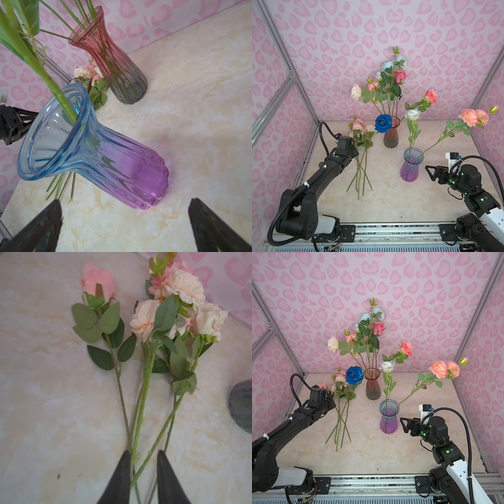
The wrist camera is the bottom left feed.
does the gripper's pointing line pass within 0.03m of the flowers at pixel (144, 319)

no

Camera-to-flowers at pixel (144, 319) range? Give it in metres.

0.213m

